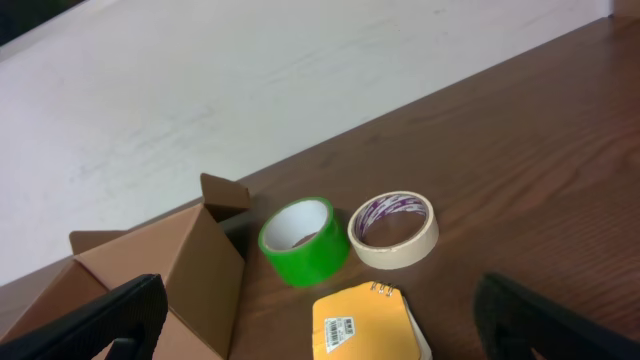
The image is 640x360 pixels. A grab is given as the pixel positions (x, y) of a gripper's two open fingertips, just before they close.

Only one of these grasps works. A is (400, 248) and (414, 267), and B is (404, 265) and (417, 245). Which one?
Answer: A

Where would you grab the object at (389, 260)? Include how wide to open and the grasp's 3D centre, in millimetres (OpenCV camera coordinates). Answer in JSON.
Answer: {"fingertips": [[417, 225], [445, 214]], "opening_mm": 30, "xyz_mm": [117, 42, 333]}

